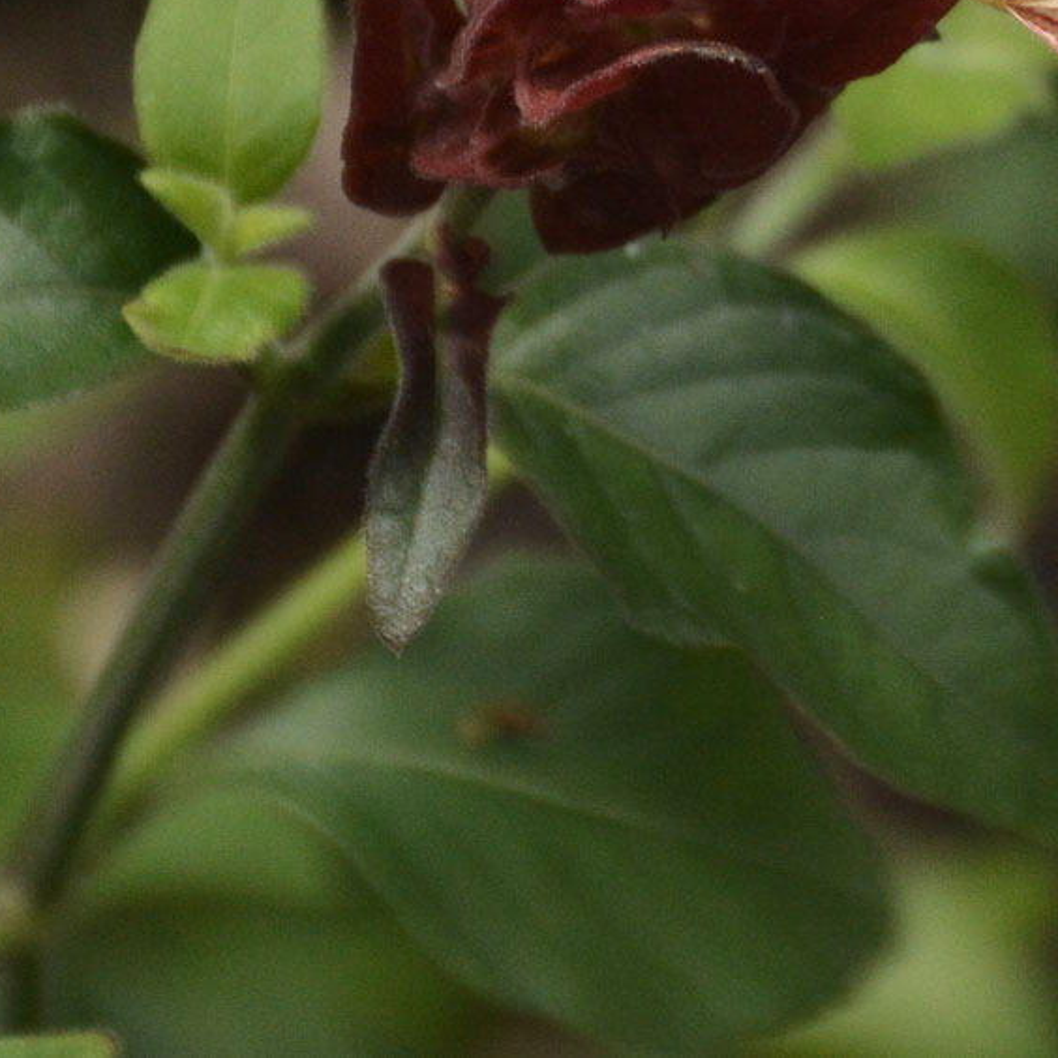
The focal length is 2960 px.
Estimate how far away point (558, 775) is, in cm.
20.2
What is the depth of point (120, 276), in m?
0.167
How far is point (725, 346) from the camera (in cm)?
17.7
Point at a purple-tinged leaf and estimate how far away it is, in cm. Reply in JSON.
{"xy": [430, 441], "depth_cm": 15.6}
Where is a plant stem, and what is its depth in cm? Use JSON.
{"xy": [252, 663], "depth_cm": 20.7}
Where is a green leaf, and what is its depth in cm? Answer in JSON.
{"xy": [584, 815], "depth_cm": 20.0}
